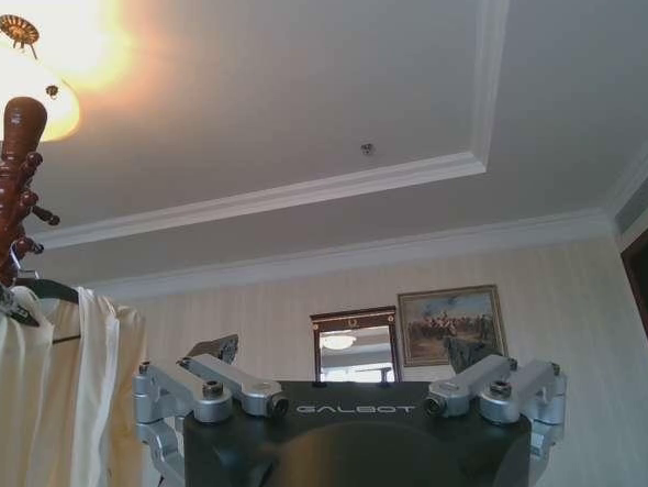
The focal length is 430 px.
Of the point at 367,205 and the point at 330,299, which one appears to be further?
the point at 330,299

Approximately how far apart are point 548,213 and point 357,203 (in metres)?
1.649

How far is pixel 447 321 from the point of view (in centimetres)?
355.4

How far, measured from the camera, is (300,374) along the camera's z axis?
367.9cm

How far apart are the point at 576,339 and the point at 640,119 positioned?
5.423ft

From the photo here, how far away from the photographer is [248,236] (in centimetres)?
365.8

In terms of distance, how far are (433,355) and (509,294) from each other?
2.617 ft

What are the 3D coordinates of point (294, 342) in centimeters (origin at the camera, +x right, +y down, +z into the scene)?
(-26.1, 88.7, 385.1)

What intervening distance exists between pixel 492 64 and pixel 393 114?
1.986 feet

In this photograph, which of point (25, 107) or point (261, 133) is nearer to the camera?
point (25, 107)

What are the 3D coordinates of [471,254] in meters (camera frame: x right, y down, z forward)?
(1.270, 0.095, 3.703)

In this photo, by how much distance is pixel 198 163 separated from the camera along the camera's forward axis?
2.825 metres

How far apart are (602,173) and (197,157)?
276.9 centimetres

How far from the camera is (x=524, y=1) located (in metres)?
1.690

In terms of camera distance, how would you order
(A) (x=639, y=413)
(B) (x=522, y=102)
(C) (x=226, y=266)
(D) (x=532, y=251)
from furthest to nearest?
(C) (x=226, y=266), (D) (x=532, y=251), (A) (x=639, y=413), (B) (x=522, y=102)

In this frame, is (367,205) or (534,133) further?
(367,205)

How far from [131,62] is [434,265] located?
276.8 centimetres

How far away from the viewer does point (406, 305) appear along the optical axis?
3.693 m

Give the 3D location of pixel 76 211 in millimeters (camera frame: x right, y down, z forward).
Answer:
(-1959, -252, 3360)

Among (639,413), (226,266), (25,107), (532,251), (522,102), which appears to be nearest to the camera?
(25,107)

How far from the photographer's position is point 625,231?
326.2 centimetres

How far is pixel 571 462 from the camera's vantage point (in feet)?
9.808

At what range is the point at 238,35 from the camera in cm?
190.9
